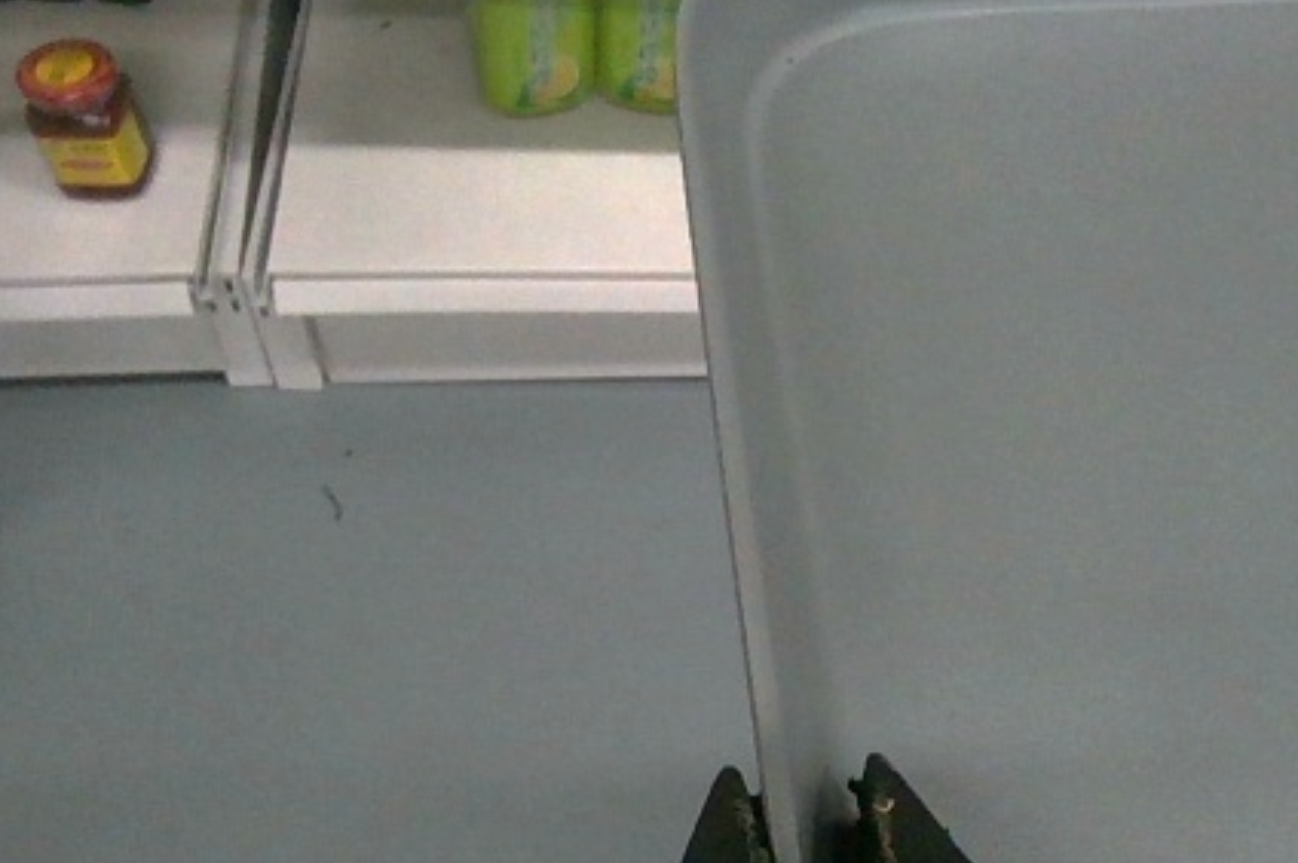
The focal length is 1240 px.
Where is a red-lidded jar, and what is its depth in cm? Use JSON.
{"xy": [87, 120], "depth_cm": 94.0}
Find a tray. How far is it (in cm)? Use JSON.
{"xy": [1161, 200], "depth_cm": 14.1}
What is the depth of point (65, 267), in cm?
97.4
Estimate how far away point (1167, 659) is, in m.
0.113
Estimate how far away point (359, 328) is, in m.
1.072
